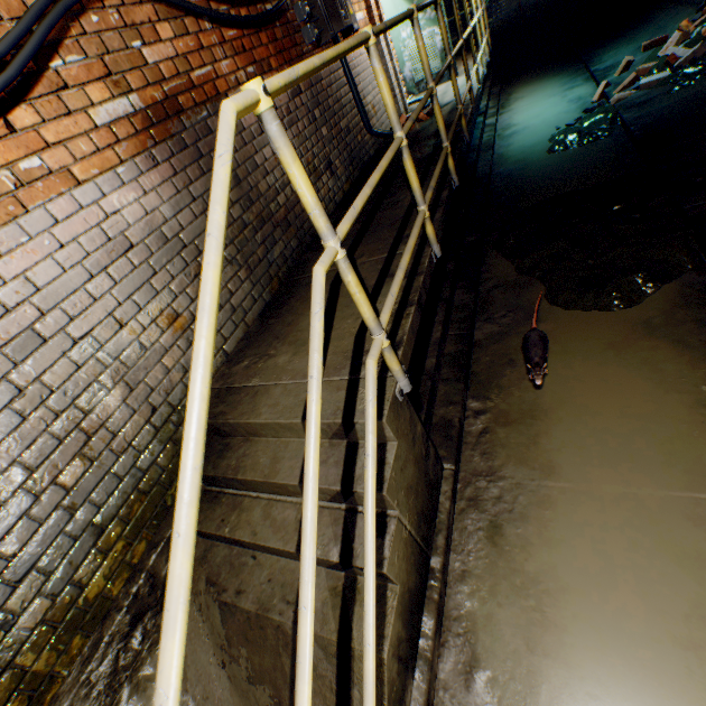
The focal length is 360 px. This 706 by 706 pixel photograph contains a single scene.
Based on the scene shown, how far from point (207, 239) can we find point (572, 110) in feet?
24.8

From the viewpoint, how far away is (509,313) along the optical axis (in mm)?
3176

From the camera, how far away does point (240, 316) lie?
2774 mm

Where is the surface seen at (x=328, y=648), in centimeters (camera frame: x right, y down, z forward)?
(-10, 125, 152)

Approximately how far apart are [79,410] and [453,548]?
211cm

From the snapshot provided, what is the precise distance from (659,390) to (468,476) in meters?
1.25

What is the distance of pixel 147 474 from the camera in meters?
2.05

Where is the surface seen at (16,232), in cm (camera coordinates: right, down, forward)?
(-153, -55, 163)

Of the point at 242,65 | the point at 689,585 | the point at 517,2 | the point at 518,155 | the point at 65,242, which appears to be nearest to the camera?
the point at 689,585

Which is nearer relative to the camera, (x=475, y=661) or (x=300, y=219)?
(x=475, y=661)

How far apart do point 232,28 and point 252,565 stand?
12.9ft

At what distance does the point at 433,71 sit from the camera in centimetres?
711

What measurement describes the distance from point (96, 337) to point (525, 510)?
2504 mm

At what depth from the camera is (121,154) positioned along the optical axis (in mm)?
2075

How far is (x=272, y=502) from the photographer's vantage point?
1.95 m

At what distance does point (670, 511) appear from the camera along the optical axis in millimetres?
1734

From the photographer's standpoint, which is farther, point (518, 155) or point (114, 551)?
point (518, 155)

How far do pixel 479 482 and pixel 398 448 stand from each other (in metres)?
0.86

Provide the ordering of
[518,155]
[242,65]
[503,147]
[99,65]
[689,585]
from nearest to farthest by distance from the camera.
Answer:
[689,585] → [99,65] → [242,65] → [518,155] → [503,147]

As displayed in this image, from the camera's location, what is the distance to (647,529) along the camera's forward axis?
67.8 inches

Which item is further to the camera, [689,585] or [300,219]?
[300,219]

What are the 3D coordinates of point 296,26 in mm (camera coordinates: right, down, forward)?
(-594, -3432, 3771)

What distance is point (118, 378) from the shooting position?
196cm
